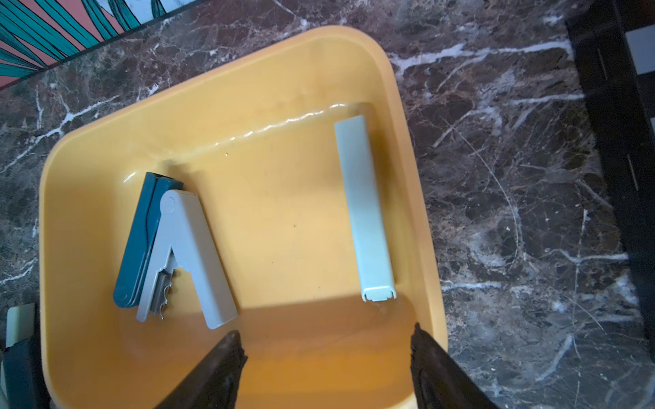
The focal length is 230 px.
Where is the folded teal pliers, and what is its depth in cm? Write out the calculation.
Position in the image: (138, 248)
Edges: (117, 305), (166, 176)
Apparent span = √((166 - 117)² + (305 - 176)²) = 138 px
Actual span ≈ 14.2 cm
Distance from the camera = focal length × actual span / apparent span = 230 × 14.2 / 138 = 23.7 cm
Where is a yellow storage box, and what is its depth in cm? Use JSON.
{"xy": [284, 177], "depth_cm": 23.9}
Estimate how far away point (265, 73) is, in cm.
18.7
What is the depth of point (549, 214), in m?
0.182
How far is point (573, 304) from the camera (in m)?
0.174
